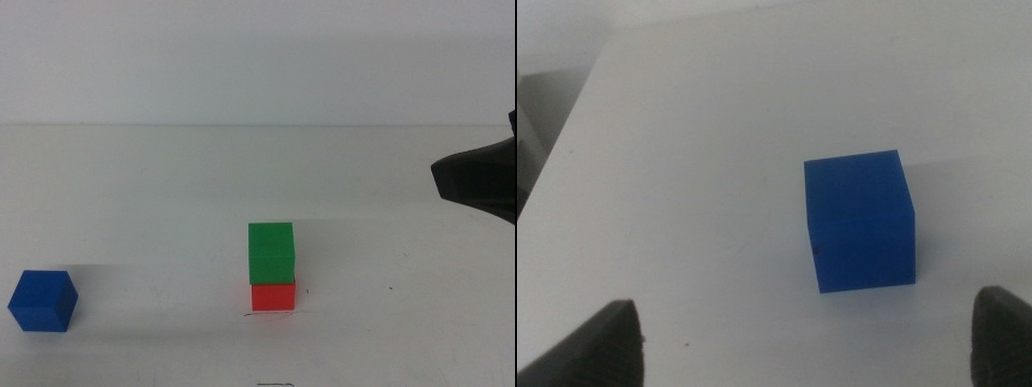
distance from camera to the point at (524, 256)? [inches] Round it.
13 inches.
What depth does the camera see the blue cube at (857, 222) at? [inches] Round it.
9 inches.
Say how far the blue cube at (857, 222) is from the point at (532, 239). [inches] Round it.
8 inches.
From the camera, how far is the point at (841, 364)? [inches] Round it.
9 inches.
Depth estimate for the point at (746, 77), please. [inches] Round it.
18 inches.
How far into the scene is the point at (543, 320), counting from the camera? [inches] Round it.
11 inches.
